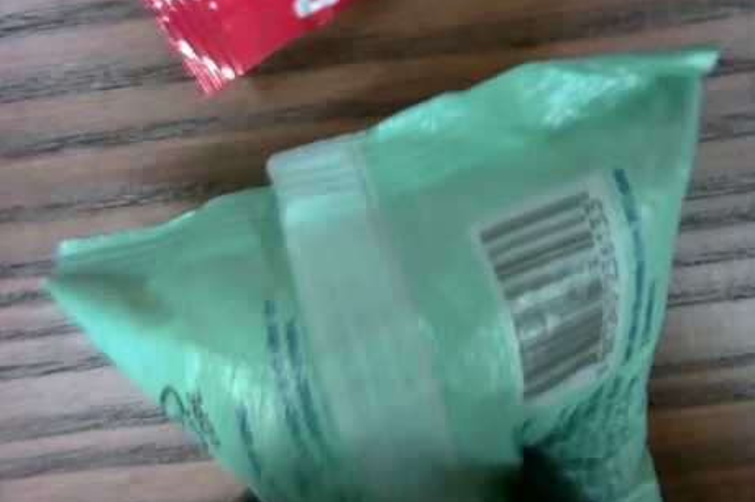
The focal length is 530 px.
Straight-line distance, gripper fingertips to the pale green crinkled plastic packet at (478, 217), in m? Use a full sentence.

The distance separating the pale green crinkled plastic packet at (478, 217) from the fingertips is 0.052 m.

